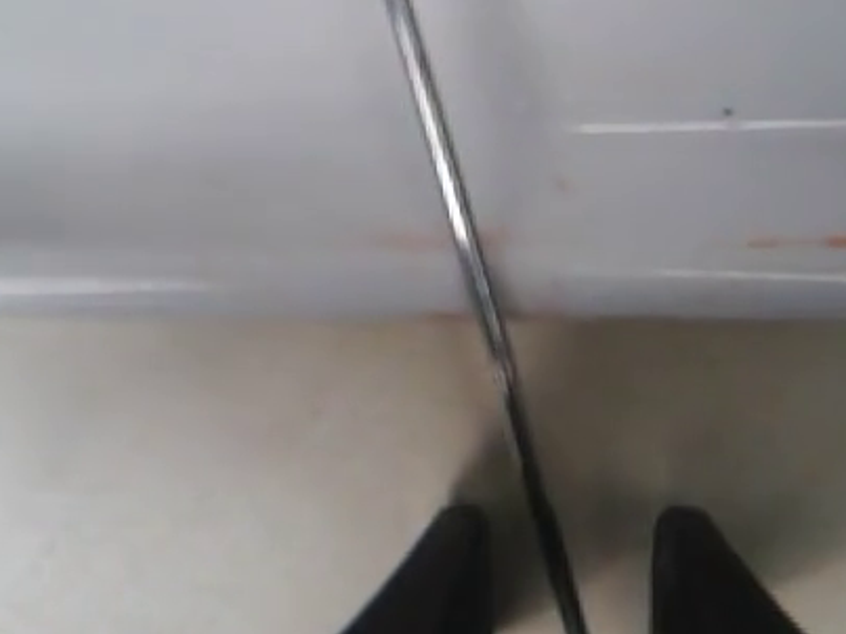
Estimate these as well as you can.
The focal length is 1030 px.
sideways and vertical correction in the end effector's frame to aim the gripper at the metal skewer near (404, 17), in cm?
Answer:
Shift 1.8 centimetres left and 6.2 centimetres up.
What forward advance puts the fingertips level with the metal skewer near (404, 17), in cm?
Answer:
That'd be 0.8 centimetres.
